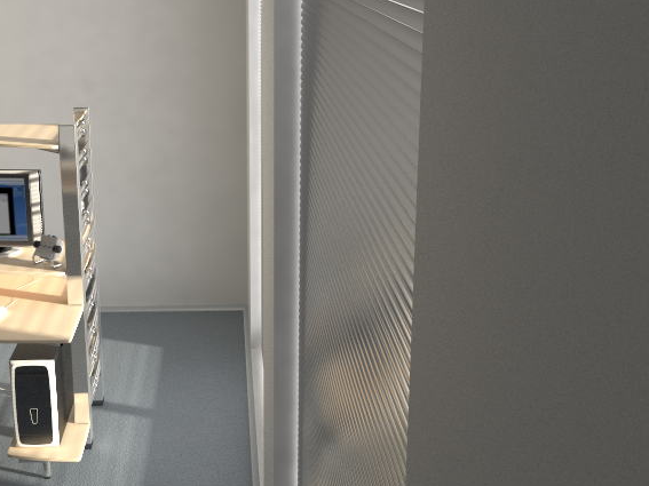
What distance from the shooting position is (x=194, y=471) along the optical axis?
462cm

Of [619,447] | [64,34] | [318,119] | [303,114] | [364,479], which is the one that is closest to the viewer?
[619,447]

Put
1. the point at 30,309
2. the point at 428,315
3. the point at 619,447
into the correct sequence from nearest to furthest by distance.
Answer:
1. the point at 619,447
2. the point at 428,315
3. the point at 30,309

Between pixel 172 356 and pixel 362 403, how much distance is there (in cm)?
448

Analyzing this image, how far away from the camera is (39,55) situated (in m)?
6.04

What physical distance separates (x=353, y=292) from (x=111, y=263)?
5.08 metres

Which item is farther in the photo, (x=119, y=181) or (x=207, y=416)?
(x=119, y=181)

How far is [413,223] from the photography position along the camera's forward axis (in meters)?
1.06

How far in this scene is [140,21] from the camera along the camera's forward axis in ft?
19.8

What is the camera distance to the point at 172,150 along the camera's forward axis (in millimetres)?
6293

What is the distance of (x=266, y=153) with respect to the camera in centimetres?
323

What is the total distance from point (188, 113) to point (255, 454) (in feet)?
7.86

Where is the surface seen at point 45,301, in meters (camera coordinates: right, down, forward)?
(-1.29, 0.27, 4.60)

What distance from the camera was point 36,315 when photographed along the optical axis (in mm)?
4433

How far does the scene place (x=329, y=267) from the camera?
1.95 m

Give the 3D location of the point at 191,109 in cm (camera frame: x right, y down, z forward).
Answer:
(-82, -83, 623)

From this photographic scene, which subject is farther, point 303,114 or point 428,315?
point 303,114

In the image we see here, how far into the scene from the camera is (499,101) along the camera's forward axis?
473 millimetres

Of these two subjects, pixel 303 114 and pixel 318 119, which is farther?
pixel 303 114

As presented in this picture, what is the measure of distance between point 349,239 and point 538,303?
1.20 metres

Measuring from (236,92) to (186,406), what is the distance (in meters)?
2.04

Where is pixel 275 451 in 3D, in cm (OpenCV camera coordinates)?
(-14, 60, 295)

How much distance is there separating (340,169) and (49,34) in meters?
4.73
